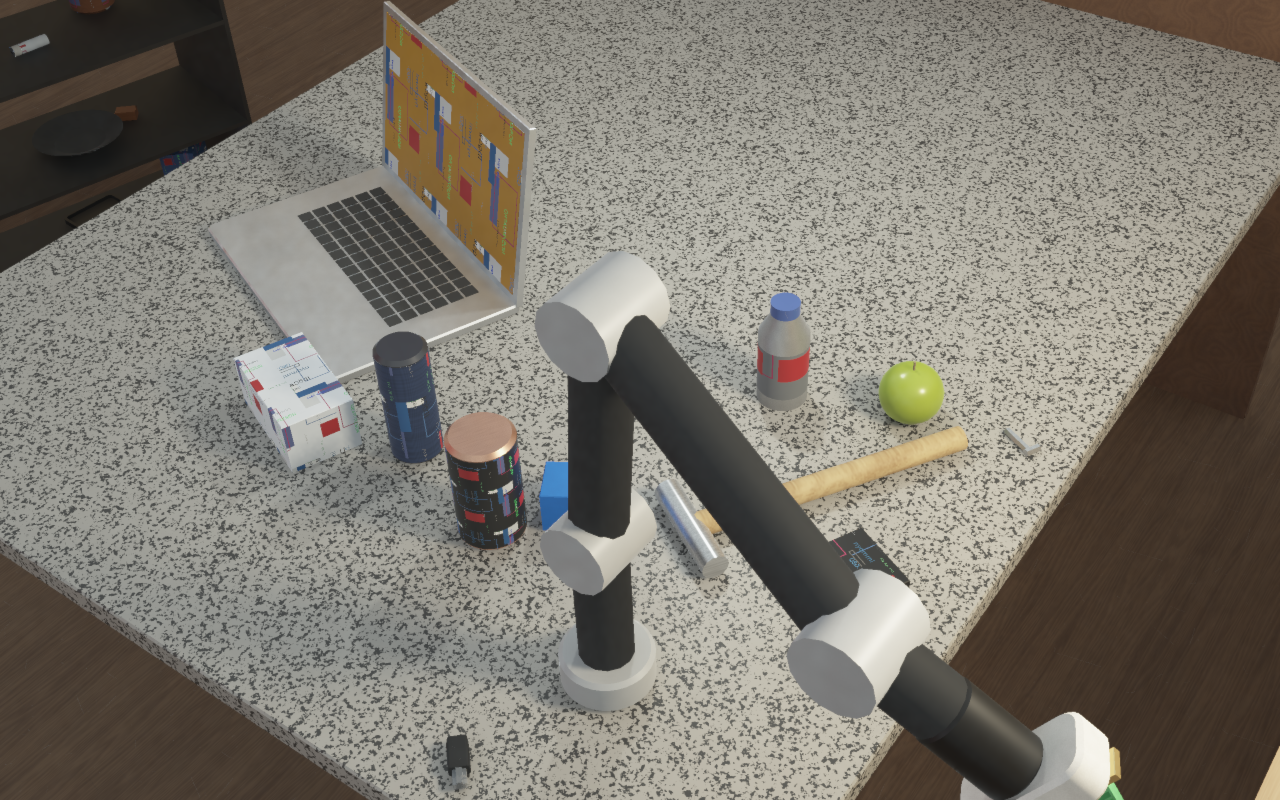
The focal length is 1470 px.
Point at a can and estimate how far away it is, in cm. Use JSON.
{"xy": [408, 396], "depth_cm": 140.9}
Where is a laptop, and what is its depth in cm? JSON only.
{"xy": [401, 219], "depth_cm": 177.6}
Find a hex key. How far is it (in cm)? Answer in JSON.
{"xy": [1021, 443], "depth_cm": 145.8}
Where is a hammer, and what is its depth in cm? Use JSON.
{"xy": [802, 489], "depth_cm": 139.7}
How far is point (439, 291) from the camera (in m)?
1.667
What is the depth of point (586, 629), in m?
1.199
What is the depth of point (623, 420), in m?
1.040
